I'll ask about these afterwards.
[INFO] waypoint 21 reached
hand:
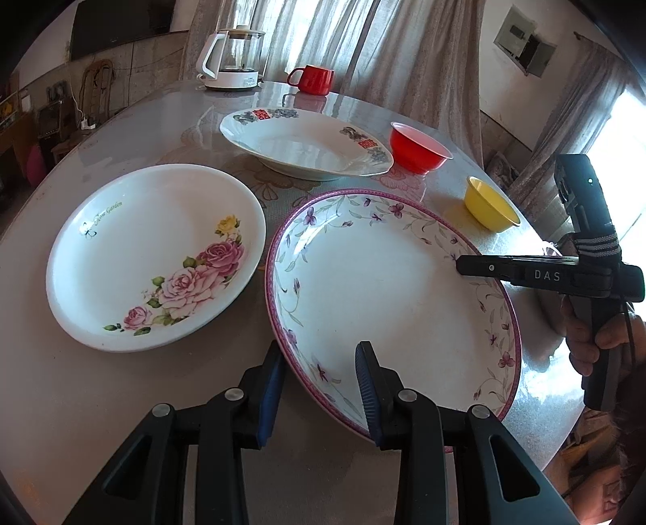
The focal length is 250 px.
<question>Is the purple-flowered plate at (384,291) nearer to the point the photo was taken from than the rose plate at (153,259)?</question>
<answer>nope</answer>
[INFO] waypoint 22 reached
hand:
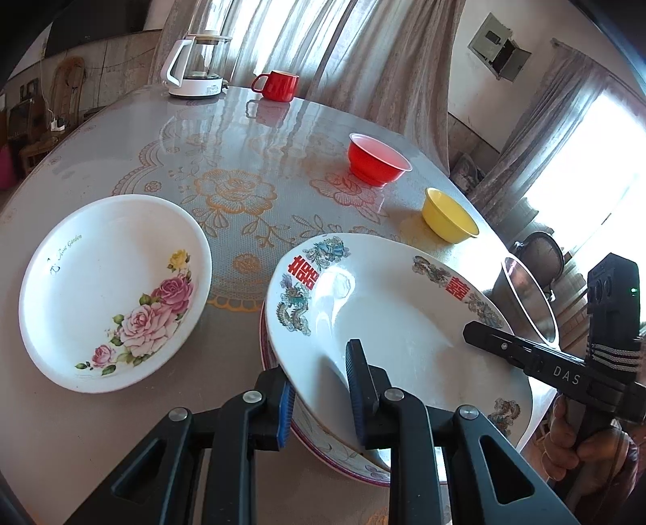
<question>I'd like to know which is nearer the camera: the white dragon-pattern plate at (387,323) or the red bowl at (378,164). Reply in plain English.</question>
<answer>That's the white dragon-pattern plate.</answer>
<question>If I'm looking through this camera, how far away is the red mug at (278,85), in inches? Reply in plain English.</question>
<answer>About 19.5 in from the camera.</answer>
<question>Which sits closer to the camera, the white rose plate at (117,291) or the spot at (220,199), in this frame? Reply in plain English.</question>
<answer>The closer one is the white rose plate at (117,291).</answer>
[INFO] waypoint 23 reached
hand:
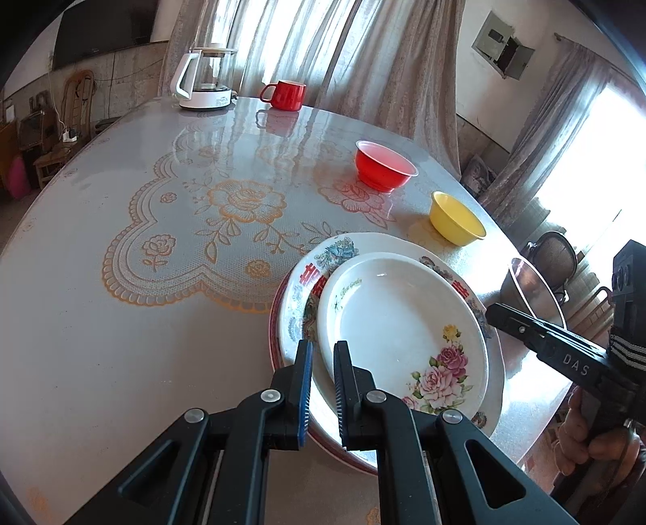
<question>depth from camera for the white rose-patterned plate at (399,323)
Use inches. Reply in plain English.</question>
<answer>About 7.7 in from the camera.</answer>
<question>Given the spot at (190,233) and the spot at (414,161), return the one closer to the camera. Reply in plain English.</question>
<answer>The spot at (190,233) is nearer the lens.</answer>
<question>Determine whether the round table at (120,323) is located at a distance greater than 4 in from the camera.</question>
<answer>yep</answer>
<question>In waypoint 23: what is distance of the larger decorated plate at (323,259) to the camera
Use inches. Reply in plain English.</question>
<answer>Close to 7.2 in.</answer>
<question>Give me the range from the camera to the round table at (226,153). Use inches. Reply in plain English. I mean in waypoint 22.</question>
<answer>Looks like 11.1 in.</answer>
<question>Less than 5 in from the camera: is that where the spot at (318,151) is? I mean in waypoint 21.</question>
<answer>nope</answer>
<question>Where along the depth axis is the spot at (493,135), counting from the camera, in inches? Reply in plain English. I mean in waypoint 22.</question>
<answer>It's roughly 75.0 in from the lens.</answer>
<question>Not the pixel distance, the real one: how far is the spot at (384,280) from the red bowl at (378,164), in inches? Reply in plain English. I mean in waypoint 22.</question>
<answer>Best guess: 8.4 in.</answer>
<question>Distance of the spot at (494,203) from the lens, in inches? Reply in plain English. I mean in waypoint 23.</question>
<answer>76.1 in, roughly.</answer>
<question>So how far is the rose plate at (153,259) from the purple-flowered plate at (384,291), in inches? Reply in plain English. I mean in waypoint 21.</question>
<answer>It's about 6.2 in.</answer>
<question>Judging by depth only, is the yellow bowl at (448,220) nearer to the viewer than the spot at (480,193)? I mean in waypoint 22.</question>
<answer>yep</answer>
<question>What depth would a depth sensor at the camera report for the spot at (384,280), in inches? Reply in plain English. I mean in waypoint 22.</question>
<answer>Roughly 7.9 in from the viewpoint.</answer>
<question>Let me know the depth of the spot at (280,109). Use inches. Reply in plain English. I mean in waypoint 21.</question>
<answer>Roughly 11.2 in from the viewpoint.</answer>
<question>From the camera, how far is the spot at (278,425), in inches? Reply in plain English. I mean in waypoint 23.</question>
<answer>I'd estimate 2.6 in.</answer>
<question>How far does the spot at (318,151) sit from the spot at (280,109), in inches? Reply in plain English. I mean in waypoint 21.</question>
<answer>Approximately 3.5 in.</answer>
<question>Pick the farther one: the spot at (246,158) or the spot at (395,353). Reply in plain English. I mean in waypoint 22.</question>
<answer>The spot at (246,158) is farther.</answer>
